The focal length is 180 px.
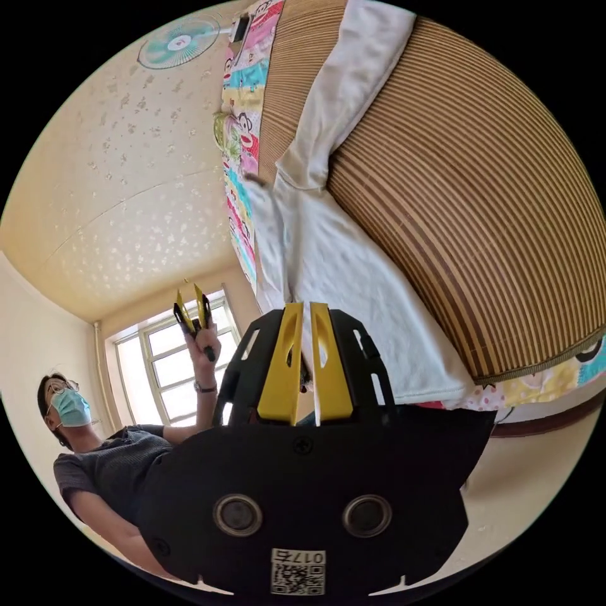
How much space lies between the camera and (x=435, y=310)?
0.21 metres

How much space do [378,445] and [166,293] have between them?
2.61m

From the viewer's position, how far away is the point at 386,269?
252mm

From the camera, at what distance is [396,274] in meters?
0.24

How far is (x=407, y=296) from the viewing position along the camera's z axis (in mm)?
233

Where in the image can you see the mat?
(492, 189)

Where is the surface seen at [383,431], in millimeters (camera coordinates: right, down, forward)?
(26, 39, 47)

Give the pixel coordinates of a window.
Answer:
(170,360)

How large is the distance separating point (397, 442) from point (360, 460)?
1.4 cm

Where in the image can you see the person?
[107,454]

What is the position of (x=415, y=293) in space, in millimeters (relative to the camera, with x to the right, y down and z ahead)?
(159, -25, 226)

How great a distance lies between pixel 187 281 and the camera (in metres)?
1.89

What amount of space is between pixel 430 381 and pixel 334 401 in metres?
0.25

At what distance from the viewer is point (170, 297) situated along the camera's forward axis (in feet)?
6.32

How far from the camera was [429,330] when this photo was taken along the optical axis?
0.21 meters

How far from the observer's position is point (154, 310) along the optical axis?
1.84 m

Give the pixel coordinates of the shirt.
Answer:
[353,278]
